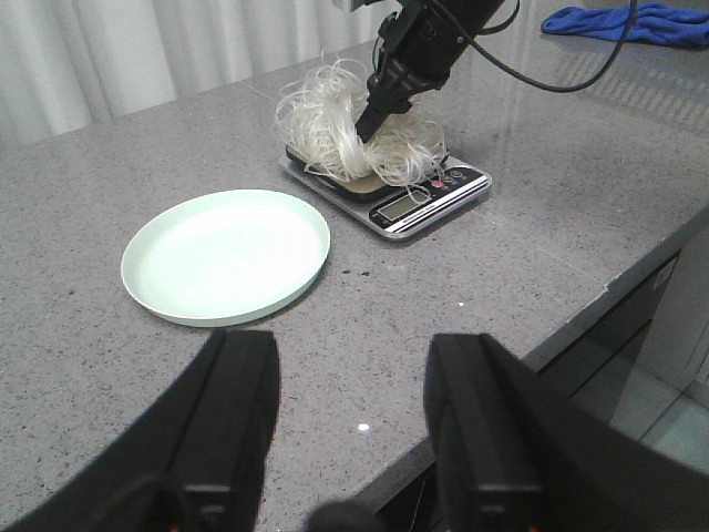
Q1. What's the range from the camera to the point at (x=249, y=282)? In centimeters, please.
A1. 47.2 centimeters

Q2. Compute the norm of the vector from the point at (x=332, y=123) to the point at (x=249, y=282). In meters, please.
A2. 0.173 meters

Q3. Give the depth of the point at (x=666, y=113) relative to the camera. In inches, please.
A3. 27.7 inches

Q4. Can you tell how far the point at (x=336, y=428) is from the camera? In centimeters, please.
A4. 36.1 centimeters

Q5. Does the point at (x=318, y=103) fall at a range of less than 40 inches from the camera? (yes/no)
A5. yes

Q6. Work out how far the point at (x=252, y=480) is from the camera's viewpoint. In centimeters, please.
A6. 8.7 centimeters

